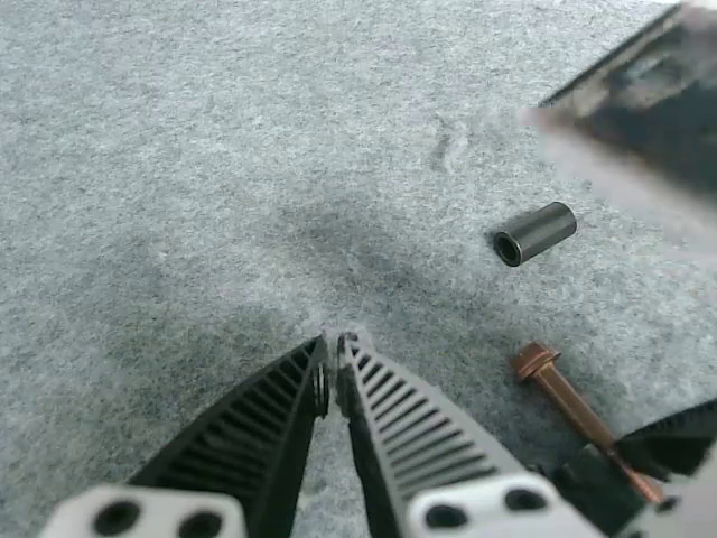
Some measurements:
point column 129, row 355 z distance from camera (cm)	21.4
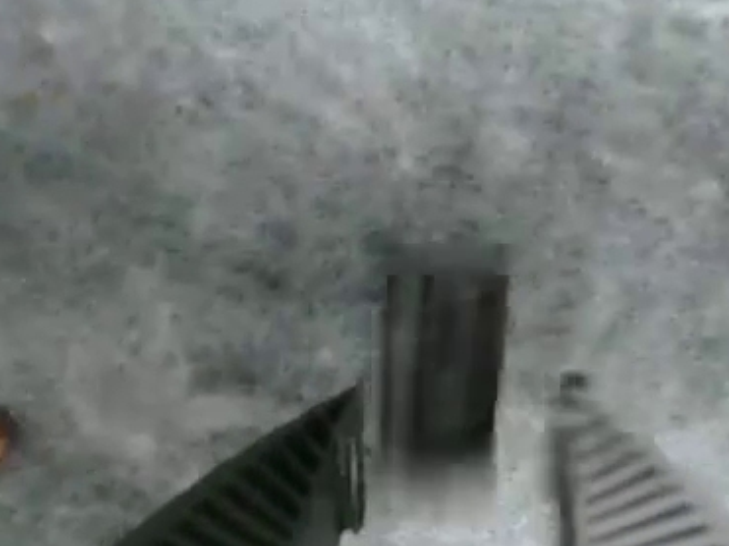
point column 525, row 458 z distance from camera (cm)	17.6
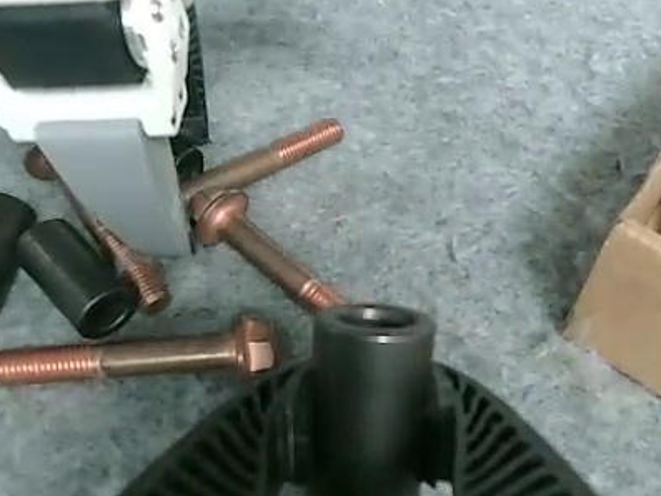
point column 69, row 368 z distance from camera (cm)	20.0
